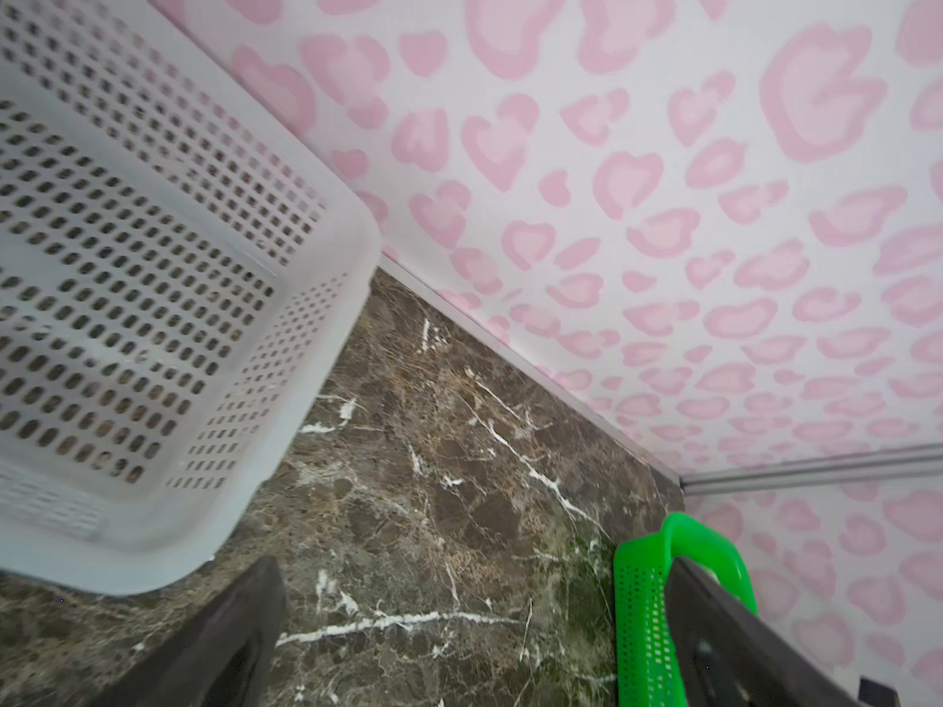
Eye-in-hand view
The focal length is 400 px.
### Is the pointing axis of your fingers within 0.04 m of the white basket near 341,257? (Y/N)
N

### Given the gripper's current pointing direction, how far ahead of the fingertips is the white basket near 341,257, in m? Just the number.
0.261

